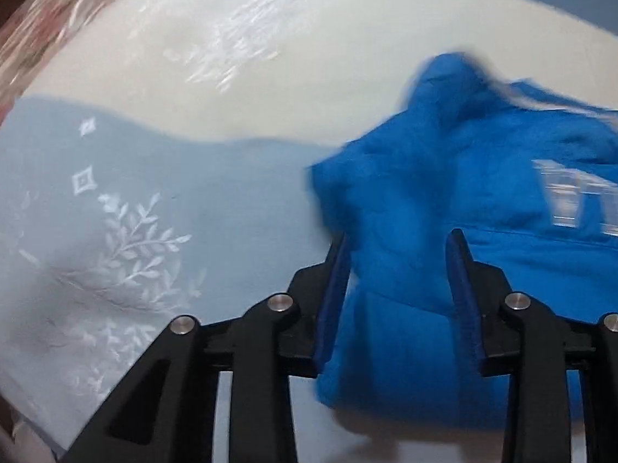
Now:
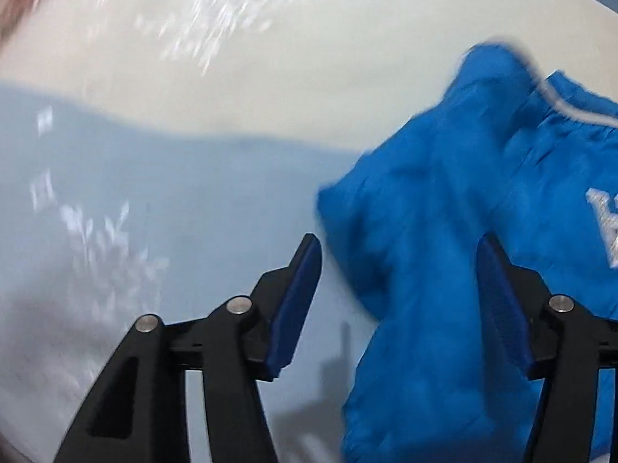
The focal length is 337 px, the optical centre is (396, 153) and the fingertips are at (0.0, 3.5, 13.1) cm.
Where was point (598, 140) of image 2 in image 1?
[552, 126]
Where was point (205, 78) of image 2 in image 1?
[224, 95]
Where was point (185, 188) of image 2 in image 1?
[207, 178]
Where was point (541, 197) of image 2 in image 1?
[488, 172]
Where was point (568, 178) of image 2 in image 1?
[517, 156]
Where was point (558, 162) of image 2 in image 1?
[508, 144]
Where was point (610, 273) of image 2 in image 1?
[559, 236]
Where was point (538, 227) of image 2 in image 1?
[484, 197]
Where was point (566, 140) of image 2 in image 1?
[518, 126]
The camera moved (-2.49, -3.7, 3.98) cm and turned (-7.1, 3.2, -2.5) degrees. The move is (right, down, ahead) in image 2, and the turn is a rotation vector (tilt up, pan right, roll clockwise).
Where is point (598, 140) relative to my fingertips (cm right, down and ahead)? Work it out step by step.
Same point in image 1: (552, 126)
Lens distortion: too large to triangulate
Depth ≈ 20.8 cm
Right of the camera ≈ 14.3 cm
Down from the camera ≈ -0.9 cm
Offset = (right, down, depth) - fingertips = (14.3, -0.9, 20.8) - (0.0, 3.5, 13.1) = (14.3, -4.4, 7.7) cm
Would closing now pinch that exact spot? no
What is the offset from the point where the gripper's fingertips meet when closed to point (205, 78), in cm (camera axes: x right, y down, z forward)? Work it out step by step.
Same point in image 1: (224, 95)
Lens distortion: large, but it has little effect on this depth
Without the rotation = (224, 95) rotated by (7.1, -3.2, 2.5) degrees = (197, 40)
Shift in y = 40 - 78 = -38 px
Pixels from centre = 40 - 153 = -113 px
Depth = (focal length × move down - pixels from centre × move ahead) / shift = (337 × (-3.7) - (-113) × 3.98) / (-38) = (-1246.9 - (-449.74)) / (-38) = -797.16 / (-38) = 21.0 cm
Right of the camera ≈ -13.7 cm
Down from the camera ≈ -5.4 cm
Offset = (right, down, depth) - fingertips = (-13.7, -5.4, 21.0) - (0.0, 3.5, 13.1) = (-13.7, -8.9, 7.9) cm
Would closing now pinch that exact spot? no
